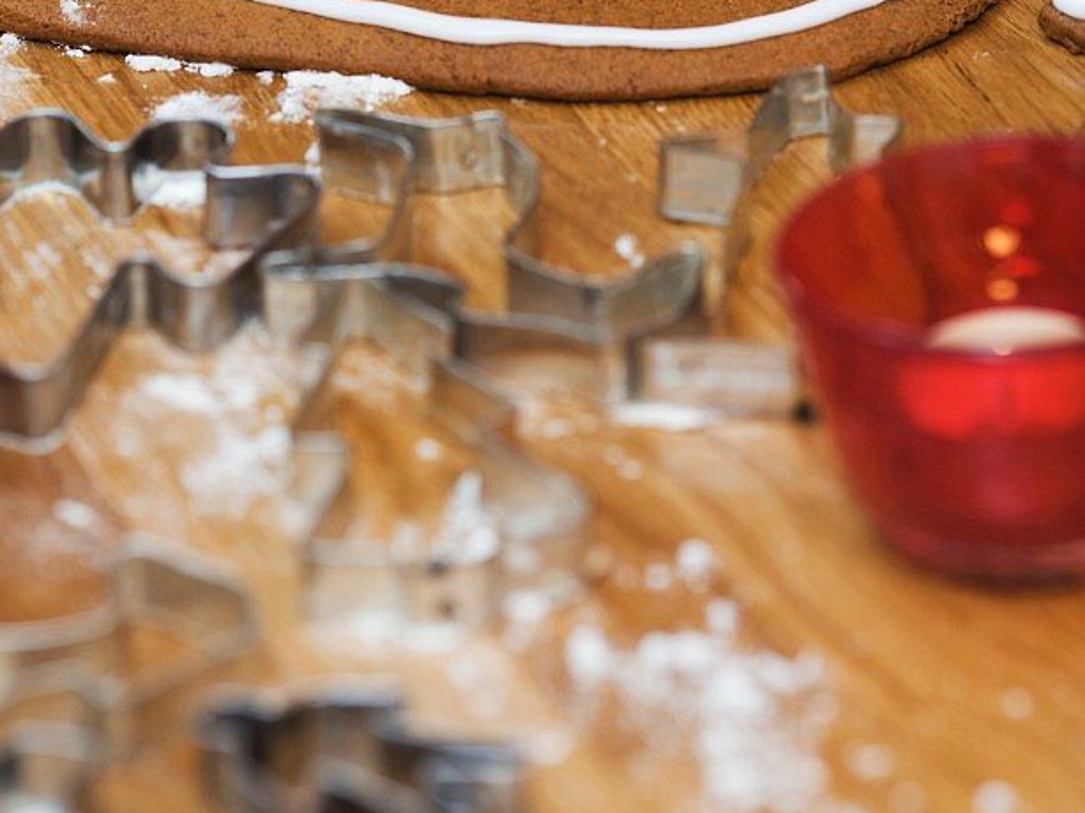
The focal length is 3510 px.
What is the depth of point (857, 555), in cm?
62.9
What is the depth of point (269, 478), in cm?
64.6
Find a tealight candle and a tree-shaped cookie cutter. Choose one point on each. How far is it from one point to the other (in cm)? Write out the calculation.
Tealight candle: at (1006, 329), depth ≈ 63.2 cm
Tree-shaped cookie cutter: at (131, 287), depth ≈ 67.6 cm
Gap across the image ≈ 16.2 cm
Depth gap = 67.6 − 63.2 = 4.4 cm
Total distance = √(gap across the image² + depth gap²) = √(16.2² + 4.4²) = 16.8 cm
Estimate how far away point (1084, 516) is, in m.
0.613
